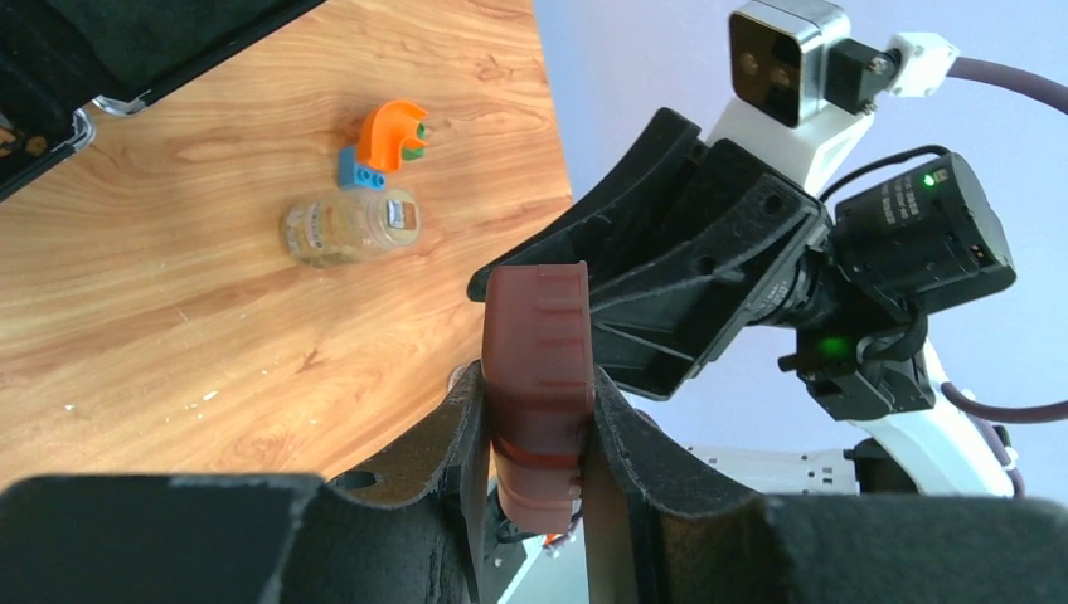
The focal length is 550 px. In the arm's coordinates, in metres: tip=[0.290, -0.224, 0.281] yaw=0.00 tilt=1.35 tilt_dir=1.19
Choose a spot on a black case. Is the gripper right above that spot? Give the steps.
Black case: pixel (112, 53)
Spot straight below the gripper: (102, 399)
Error right in the image ~ -0.044 m
Error up in the image ~ 0.162 m
Image right, in the arm's axes = (cos(yaw), sin(yaw)) = (cos(0.00), sin(0.00)) = (1.000, 0.000)
Image up, in the arm's axes = (-sin(yaw), cos(yaw)) = (0.000, 1.000)
Move = error right * image right + error up * image up = -0.044 * (1.000, 0.000) + 0.162 * (0.000, 1.000) = (-0.044, 0.162) m
New position = tip + move = (0.290, -0.224) + (-0.044, 0.162) = (0.246, -0.062) m
Distance to move = sqrt((-0.044)**2 + 0.162**2) = 0.168 m
Lined up (within 0.02 m)? 0.168 >= 0.02, so no
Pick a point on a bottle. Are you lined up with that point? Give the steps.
Bottle: pixel (339, 232)
Spot straight below the gripper: (102, 399)
Error right in the image ~ 0.092 m
Error up in the image ~ 0.115 m
Image right, in the arm's axes = (cos(yaw), sin(yaw)) = (cos(0.00), sin(0.00)) = (1.000, 0.000)
Image up, in the arm's axes = (-sin(yaw), cos(yaw)) = (0.000, 1.000)
Move = error right * image right + error up * image up = 0.092 * (1.000, 0.000) + 0.115 * (0.000, 1.000) = (0.092, 0.115) m
New position = tip + move = (0.290, -0.224) + (0.092, 0.115) = (0.382, -0.109) m
Distance to move = sqrt(0.092**2 + 0.115**2) = 0.147 m
Lined up (within 0.02 m)? 0.147 >= 0.02, so no
